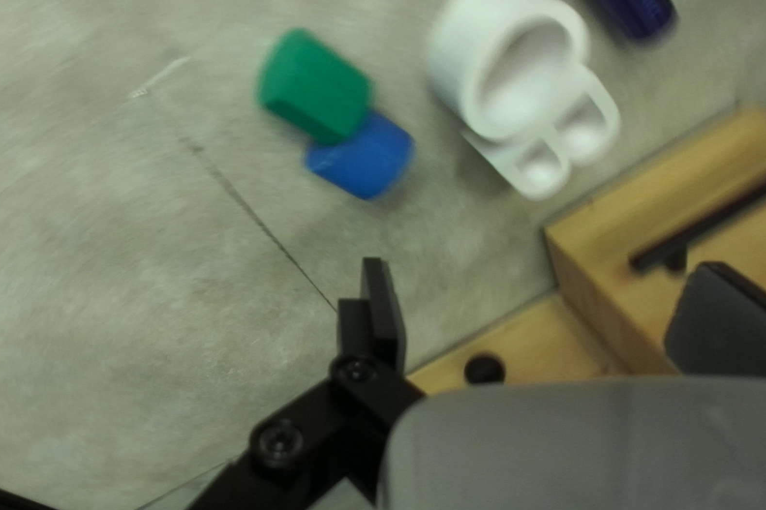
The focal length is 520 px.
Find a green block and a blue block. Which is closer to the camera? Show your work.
Green block: pixel (315, 89), depth ≈ 22.7 cm
Blue block: pixel (360, 164), depth ≈ 26.3 cm
Depths: 22.7 < 26.3
Closer to the camera: green block
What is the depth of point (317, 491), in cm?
10.3
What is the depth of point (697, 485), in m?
0.065
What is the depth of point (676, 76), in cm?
32.1
